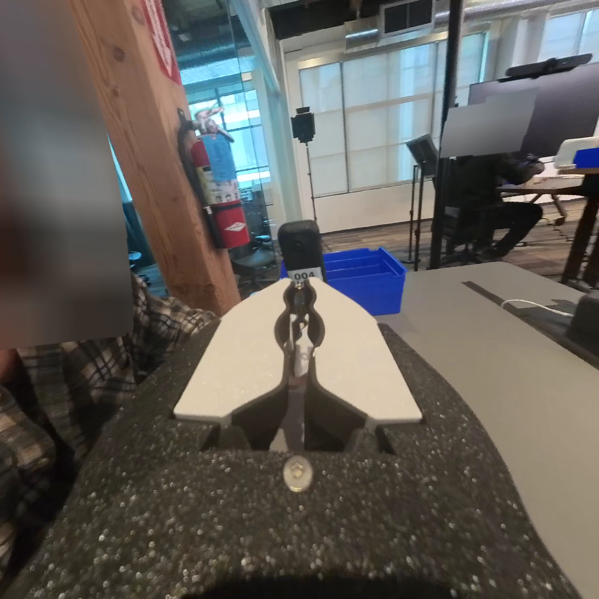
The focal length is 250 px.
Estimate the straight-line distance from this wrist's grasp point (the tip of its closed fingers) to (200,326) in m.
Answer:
0.355

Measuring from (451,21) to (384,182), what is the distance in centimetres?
417.9

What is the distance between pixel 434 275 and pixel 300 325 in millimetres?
651

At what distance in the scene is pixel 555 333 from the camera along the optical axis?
425 mm

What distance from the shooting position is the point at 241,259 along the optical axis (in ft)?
8.406

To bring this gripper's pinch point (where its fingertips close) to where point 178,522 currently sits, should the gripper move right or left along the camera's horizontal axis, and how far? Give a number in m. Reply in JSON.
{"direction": "left", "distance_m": 0.021}

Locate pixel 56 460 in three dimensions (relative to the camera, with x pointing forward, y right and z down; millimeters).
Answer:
(271, -262, 174)

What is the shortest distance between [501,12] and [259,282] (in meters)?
4.671

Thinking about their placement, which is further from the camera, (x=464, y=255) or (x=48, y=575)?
(x=464, y=255)

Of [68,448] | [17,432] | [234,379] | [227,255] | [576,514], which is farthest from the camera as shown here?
[227,255]

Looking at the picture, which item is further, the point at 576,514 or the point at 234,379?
the point at 576,514

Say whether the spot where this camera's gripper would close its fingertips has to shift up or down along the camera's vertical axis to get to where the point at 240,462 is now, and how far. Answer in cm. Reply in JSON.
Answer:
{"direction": "down", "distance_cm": 4.2}

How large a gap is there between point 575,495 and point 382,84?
18.077ft

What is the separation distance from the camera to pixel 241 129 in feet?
13.884

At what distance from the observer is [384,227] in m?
4.987

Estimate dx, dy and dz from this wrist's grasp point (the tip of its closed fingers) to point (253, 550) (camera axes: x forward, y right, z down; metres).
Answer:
(-0.104, -0.007, 0.049)

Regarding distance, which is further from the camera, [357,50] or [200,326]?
[357,50]

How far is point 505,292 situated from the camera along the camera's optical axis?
0.572m

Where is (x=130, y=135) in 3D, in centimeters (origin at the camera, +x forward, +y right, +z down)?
(64.7, -43.5, -42.2)

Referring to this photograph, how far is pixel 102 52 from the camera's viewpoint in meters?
0.581

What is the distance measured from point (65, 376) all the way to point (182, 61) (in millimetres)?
4544

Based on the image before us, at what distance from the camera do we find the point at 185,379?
72 mm

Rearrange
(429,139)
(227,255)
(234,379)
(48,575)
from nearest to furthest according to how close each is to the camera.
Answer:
(48,575), (234,379), (227,255), (429,139)

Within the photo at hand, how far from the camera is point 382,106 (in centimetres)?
427.0

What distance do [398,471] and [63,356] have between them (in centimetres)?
38.2

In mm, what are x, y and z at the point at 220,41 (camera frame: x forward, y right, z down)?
(3152, -992, -3238)

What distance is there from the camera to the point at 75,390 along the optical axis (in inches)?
11.85
